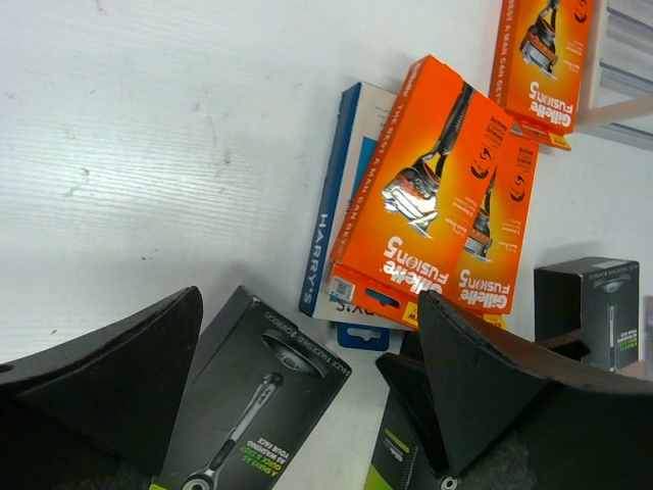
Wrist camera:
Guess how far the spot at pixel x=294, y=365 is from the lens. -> 28.2 centimeters.
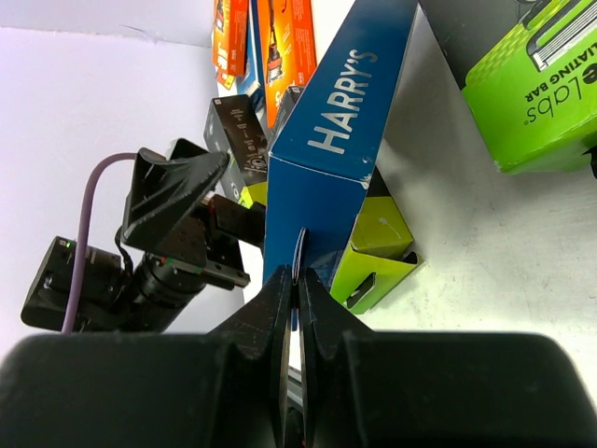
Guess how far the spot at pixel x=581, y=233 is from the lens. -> 17.6 centimeters.
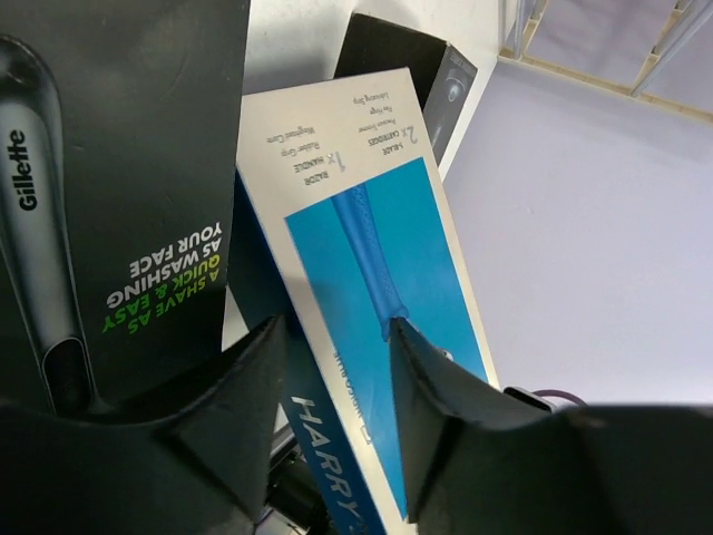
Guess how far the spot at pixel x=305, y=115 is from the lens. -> 14.9 centimeters.
